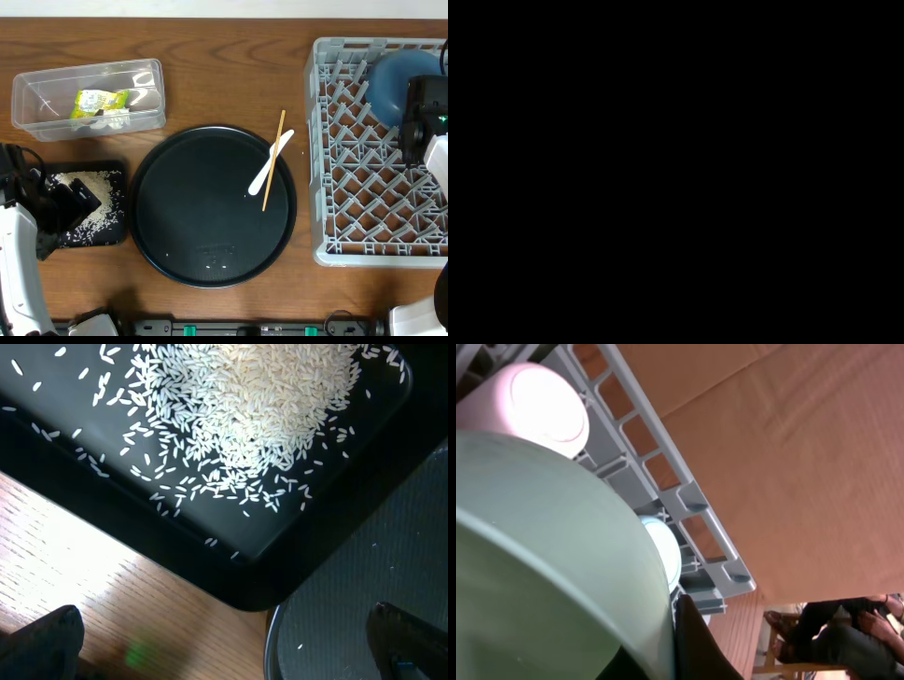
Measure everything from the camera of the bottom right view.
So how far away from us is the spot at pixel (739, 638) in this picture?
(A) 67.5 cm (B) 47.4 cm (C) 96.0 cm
(B) 47.4 cm
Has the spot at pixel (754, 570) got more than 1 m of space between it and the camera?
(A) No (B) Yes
(A) No
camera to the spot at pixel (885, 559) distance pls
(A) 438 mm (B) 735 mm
(A) 438 mm
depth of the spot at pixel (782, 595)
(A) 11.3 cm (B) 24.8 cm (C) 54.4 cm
(C) 54.4 cm
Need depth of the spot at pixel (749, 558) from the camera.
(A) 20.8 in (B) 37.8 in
(A) 20.8 in
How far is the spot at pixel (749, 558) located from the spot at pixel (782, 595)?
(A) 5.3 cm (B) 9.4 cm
(B) 9.4 cm
